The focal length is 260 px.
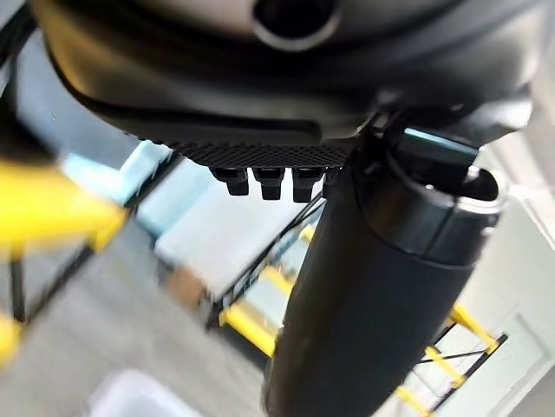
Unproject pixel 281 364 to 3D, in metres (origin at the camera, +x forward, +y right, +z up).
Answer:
(0.086, -0.003, -0.048)

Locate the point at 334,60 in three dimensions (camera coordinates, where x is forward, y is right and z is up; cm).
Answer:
(4.4, 0.7, 2.7)

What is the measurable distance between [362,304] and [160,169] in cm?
66.0

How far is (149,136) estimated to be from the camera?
0.205 ft

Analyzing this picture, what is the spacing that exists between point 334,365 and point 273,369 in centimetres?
2.8

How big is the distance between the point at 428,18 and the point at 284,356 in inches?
3.54

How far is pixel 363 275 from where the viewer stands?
6.2cm

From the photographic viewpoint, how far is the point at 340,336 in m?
0.07

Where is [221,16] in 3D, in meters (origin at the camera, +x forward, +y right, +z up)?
(0.040, -0.011, 0.031)

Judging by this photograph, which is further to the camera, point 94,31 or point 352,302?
point 352,302

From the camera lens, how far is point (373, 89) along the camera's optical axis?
0.05 metres

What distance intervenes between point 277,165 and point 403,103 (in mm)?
53

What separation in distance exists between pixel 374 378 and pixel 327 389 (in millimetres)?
15

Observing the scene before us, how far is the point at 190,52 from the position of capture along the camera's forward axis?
1.73 inches

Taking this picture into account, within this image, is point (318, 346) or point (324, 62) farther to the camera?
point (318, 346)

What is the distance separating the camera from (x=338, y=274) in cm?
6.5

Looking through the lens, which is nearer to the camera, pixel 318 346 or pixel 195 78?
pixel 195 78

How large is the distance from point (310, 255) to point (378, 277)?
0.072 ft

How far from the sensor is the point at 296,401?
87 millimetres

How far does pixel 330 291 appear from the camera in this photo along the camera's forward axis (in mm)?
67

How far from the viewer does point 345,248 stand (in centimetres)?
6.3
